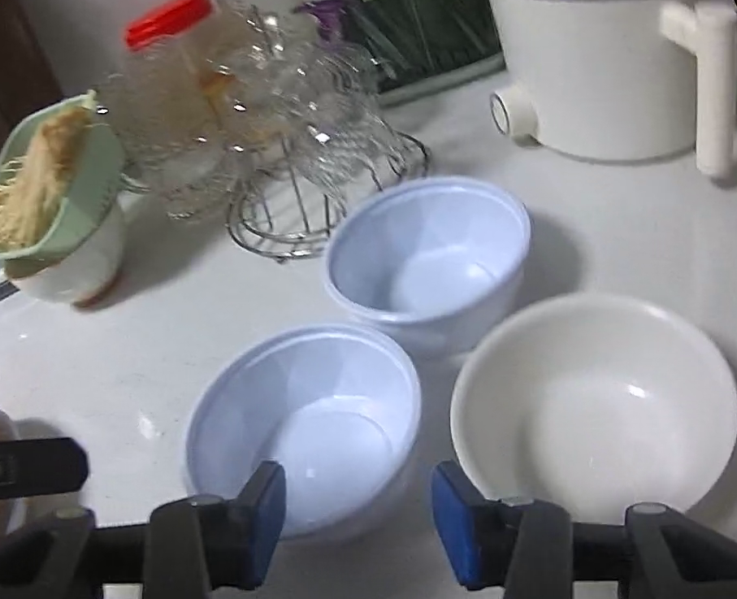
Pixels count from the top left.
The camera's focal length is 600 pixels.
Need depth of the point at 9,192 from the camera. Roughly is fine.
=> 44 centimetres
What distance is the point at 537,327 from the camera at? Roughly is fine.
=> 27 centimetres
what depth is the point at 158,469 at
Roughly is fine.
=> 33 centimetres
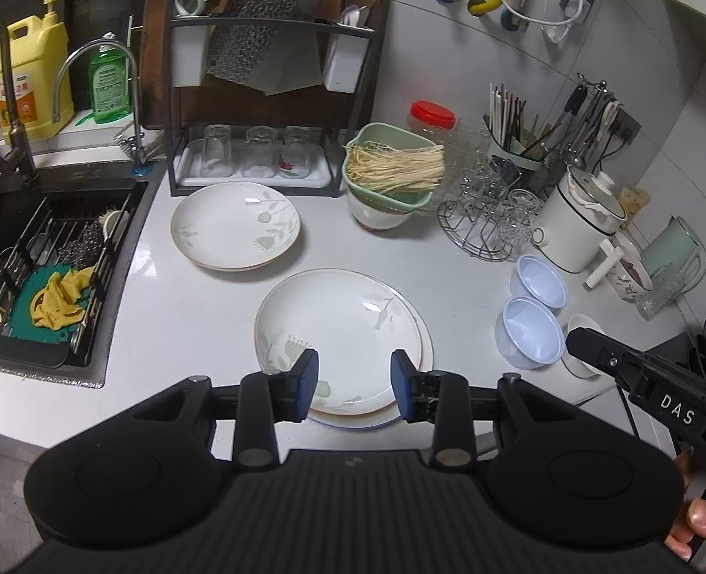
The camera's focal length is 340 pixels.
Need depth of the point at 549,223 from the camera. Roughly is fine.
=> 63 centimetres
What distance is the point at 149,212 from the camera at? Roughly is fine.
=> 46 centimetres
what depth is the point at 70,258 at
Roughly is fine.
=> 43 centimetres
